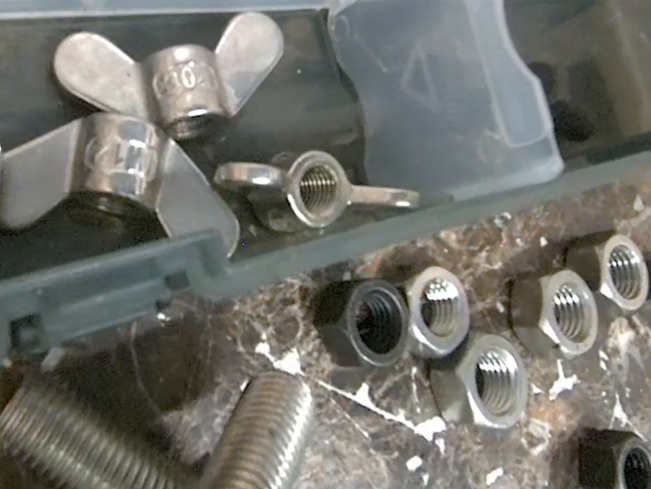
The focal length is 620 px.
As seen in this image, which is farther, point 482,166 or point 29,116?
point 482,166

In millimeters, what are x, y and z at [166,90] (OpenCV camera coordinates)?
(-36, -32, 134)

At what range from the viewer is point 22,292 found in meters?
0.081

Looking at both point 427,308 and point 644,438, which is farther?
point 644,438

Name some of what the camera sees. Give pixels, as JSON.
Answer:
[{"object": "silver bolt", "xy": [256, 457]}]

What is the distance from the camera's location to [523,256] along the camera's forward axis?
22.2 centimetres

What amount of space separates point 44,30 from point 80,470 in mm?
90

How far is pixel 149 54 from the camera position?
0.479 feet

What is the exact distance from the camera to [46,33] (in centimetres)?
13.2

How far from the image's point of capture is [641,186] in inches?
10.54

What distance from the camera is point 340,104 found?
180 mm

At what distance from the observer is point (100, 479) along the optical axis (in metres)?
0.123

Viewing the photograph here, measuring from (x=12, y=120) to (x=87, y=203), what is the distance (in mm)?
24

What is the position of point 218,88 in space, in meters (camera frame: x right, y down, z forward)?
(-0.025, -0.034, 0.141)

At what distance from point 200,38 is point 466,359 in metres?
0.107

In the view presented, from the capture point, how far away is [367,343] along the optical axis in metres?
0.174

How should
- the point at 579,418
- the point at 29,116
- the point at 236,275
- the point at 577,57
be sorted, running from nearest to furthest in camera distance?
1. the point at 236,275
2. the point at 29,116
3. the point at 579,418
4. the point at 577,57

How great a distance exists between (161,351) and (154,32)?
2.86 inches
